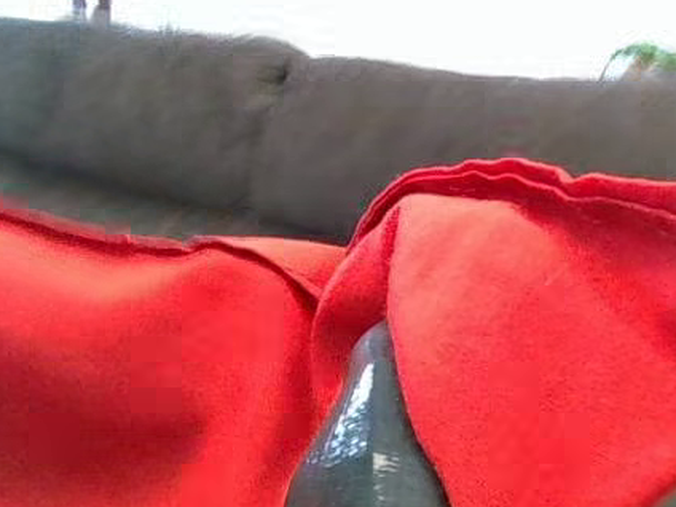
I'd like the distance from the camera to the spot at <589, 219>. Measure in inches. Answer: Approximately 2.9 in
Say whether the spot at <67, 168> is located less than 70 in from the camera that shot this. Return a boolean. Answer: True
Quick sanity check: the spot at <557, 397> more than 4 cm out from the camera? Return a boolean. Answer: True
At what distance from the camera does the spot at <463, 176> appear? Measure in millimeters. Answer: Approximately 96 mm
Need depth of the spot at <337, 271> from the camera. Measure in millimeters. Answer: Approximately 105 mm
